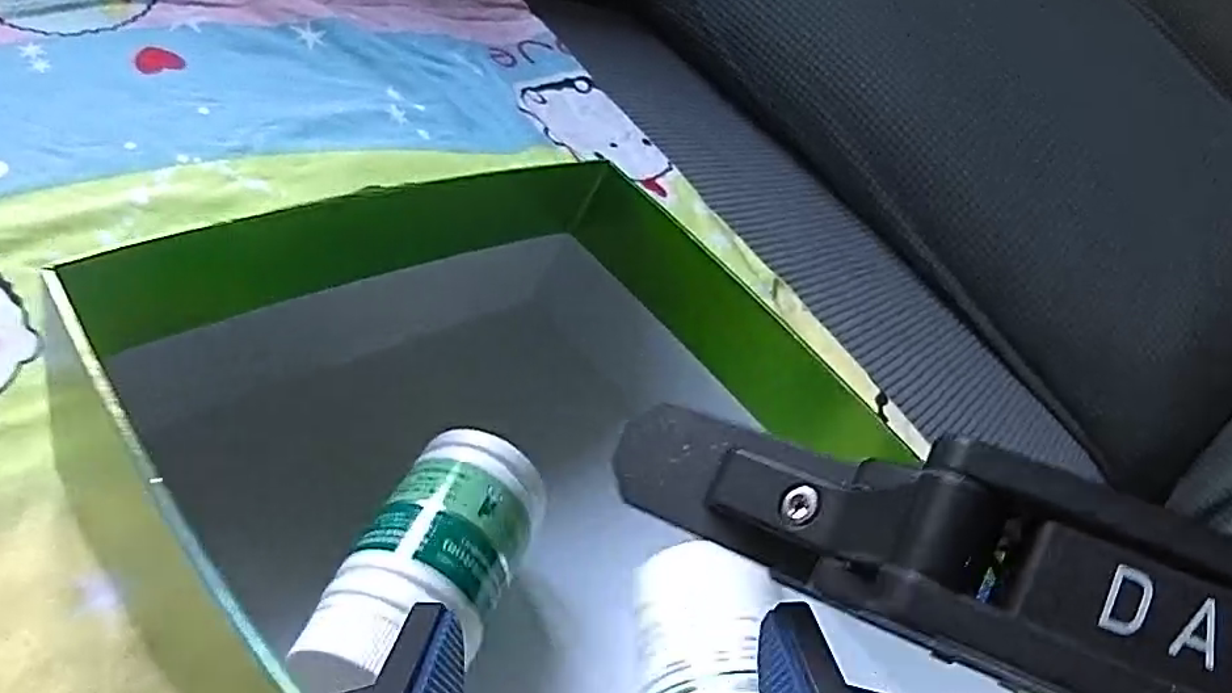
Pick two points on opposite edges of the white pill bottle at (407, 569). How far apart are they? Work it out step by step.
Physical size ≈ 3.3 cm
Edges: (357, 539), (486, 616)
Size in pixels = √((486 − 357)² + (616 − 539)²) = 150 px
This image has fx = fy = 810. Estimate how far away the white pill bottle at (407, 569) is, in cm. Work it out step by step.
Distance from the camera = focal length × physical size ÷ size in pixels = 810 × 3.3 ÷ 150 = 17.8 cm
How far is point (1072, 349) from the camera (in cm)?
58.5
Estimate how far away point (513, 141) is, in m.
0.414
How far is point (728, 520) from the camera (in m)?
0.109
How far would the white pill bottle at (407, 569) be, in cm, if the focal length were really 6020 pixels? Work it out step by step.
Distance from the camera = focal length × physical size ÷ size in pixels = 6020 × 3.3 ÷ 150 = 132.4 cm
